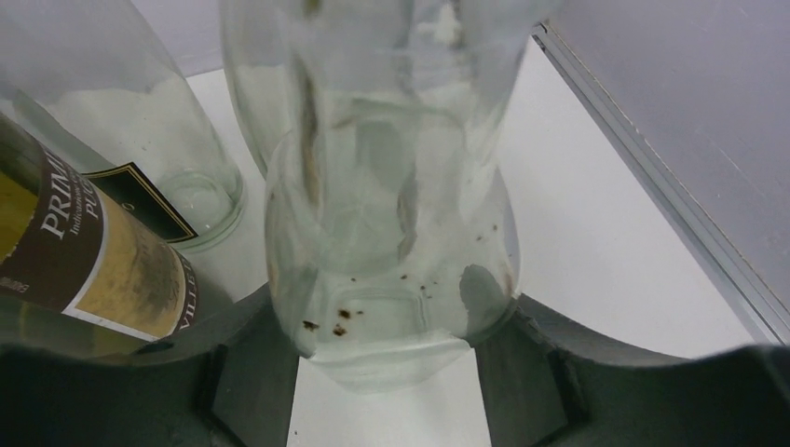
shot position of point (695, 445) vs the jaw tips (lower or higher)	lower
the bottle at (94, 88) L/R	left
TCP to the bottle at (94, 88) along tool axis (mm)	61
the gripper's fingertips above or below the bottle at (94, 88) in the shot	below
